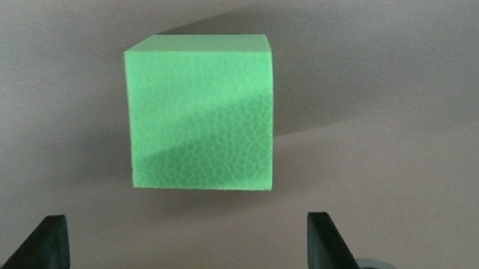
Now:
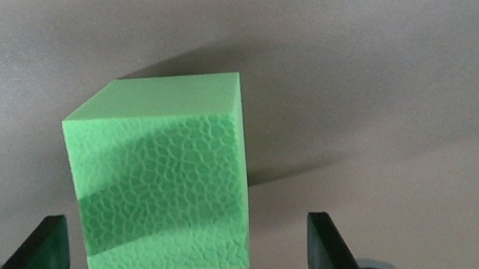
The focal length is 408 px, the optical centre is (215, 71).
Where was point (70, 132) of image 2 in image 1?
[131, 62]
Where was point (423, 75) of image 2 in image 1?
[424, 46]
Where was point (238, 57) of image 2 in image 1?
[266, 21]
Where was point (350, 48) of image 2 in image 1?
[362, 19]
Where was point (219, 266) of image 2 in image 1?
[247, 184]
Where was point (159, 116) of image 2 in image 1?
[207, 52]
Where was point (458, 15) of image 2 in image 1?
out of view
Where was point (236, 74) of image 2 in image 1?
[264, 35]
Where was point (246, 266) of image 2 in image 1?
[269, 187]
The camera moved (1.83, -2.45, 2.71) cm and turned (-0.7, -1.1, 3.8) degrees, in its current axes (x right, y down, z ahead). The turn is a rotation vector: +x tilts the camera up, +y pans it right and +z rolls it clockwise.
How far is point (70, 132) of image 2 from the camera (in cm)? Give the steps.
Same point in image 1: (131, 62)
Lens distortion: small
With the camera's turn undone = (131, 62) rotated by (0.7, 1.1, -3.8) degrees = (139, 62)
Disparity in y = 62 - 132 = -70 px
Pixels from centre = 62 - 71 = -9 px
Depth = (focal length * move down - pixels from centre * move ahead) / disparity = (408 * (-2.45) - (-9) * 2.71) / (-70) = (-999.6 - (-24.39)) / (-70) = -975.21 / (-70) = 13.9 cm
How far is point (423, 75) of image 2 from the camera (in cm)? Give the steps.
Same point in image 1: (424, 46)
Lens distortion: small
With the camera's turn undone = (424, 46) rotated by (0.7, 1.1, -3.8) degrees = (432, 27)
Disparity in y = 27 - 75 = -48 px
Pixels from centre = 27 - 71 = -44 px
Depth = (focal length * move down - pixels from centre * move ahead) / disparity = (408 * (-2.45) - (-44) * 2.71) / (-48) = (-999.6 - (-119.24)) / (-48) = -880.36 / (-48) = 18.3 cm
